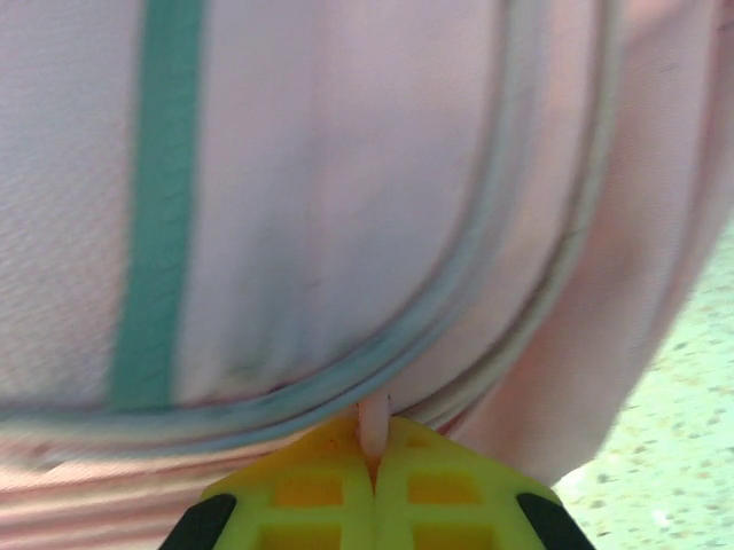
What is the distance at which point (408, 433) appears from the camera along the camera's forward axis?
8.4 cm

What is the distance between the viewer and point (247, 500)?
62 mm

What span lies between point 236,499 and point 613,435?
16.2 cm

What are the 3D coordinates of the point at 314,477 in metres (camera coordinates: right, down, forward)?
(-0.008, 0.031, 0.070)

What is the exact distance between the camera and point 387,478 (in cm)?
6.7

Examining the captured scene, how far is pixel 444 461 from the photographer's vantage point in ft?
0.238

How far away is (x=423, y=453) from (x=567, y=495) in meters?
0.132

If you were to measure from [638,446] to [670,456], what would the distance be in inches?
0.48

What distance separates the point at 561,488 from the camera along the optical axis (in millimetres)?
174

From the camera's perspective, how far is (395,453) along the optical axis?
0.076m

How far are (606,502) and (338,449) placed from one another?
0.148m

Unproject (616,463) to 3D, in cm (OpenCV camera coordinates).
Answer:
(9.6, 7.2, 17.3)

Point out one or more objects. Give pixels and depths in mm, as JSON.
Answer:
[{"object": "thin pink strip", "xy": [373, 415], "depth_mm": 80}]

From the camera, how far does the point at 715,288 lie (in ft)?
0.560

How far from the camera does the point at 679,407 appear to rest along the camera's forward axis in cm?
17.1

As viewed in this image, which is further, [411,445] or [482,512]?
[411,445]
